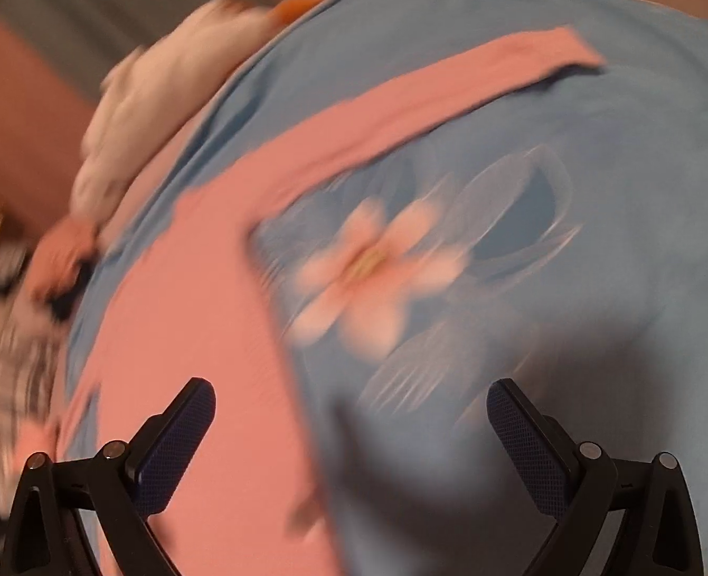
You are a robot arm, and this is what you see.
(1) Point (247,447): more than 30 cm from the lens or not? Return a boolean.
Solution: false
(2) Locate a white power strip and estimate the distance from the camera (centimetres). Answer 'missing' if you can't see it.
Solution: missing
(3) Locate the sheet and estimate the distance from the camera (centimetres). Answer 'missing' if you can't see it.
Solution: (590,241), 11.3 cm
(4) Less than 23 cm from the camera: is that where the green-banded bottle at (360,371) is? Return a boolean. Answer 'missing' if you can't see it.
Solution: missing
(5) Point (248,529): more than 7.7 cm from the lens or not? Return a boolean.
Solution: true
